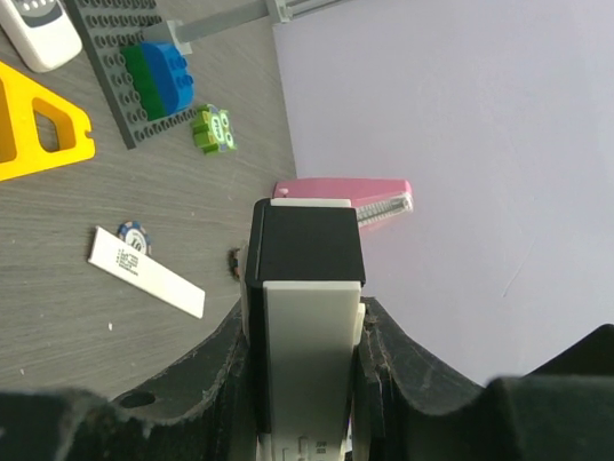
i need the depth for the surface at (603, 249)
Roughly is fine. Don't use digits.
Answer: Seventy-six centimetres.
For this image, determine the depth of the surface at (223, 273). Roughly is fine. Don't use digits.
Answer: Fifty-five centimetres.
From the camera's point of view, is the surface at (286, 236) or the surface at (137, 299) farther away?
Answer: The surface at (137, 299).
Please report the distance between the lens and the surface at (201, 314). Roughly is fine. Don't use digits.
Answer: Forty-nine centimetres.
